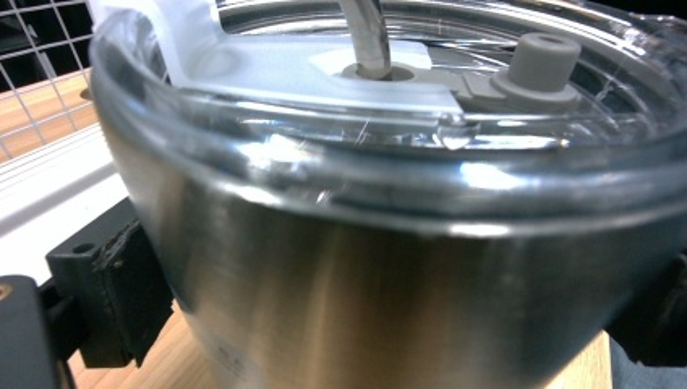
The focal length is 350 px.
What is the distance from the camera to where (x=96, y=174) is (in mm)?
258

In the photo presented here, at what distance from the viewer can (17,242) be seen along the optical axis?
0.675 ft

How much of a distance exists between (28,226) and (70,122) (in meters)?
0.167

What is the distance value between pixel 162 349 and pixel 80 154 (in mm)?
191

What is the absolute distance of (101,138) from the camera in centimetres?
29.6

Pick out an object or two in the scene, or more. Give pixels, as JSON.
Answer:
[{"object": "grey rubber stopper", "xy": [541, 62]}, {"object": "straw", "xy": [365, 38]}, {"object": "clear plastic lid", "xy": [422, 98]}]

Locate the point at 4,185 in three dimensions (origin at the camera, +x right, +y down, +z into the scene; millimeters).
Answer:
(-237, -6, 244)

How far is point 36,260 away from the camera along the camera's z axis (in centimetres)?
19.6

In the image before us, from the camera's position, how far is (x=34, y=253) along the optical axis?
0.655 feet

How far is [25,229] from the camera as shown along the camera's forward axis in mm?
213

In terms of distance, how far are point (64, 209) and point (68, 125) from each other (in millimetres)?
154

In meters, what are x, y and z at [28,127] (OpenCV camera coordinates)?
(-0.294, -0.063, 0.325)

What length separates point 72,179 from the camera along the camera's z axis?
25.2cm

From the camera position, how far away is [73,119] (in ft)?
1.126
